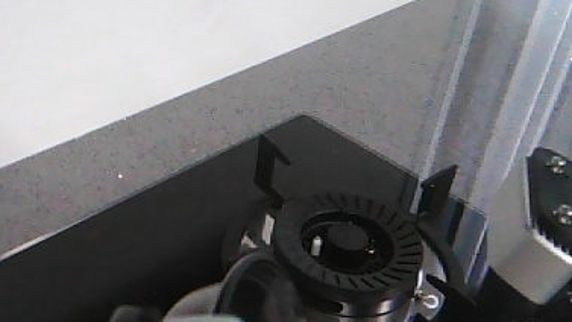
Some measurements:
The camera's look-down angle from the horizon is 34 degrees.
